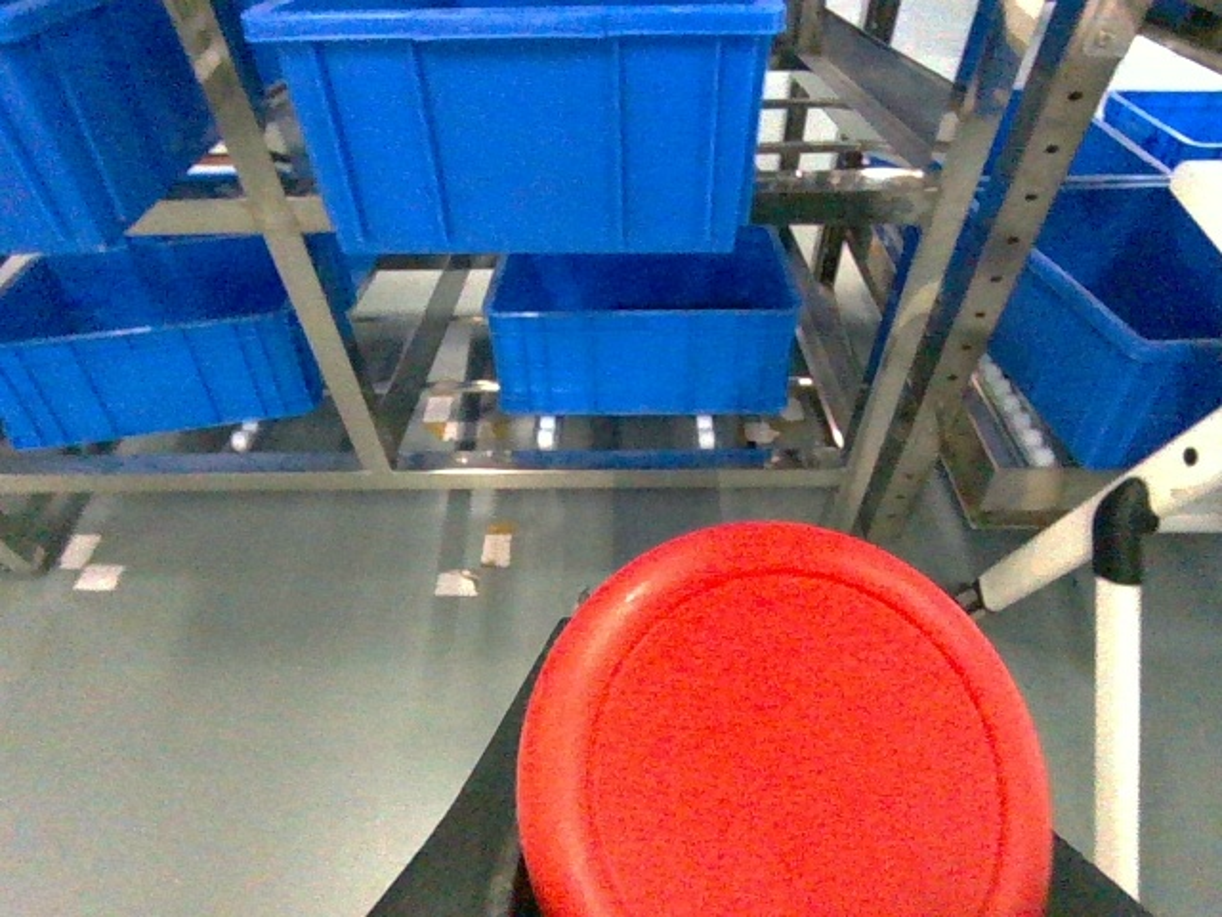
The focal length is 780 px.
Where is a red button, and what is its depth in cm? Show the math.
Location: (783, 734)
Edges: (526, 719), (1030, 719)
Apparent span = 1030 - 526 = 504 px
Physical span ≈ 4.1 cm
Depth = focal length · physical span / apparent span = 780 · 4.1 / 504 = 6.3 cm
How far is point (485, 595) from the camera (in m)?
1.239
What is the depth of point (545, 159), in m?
0.557
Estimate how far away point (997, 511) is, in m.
0.965
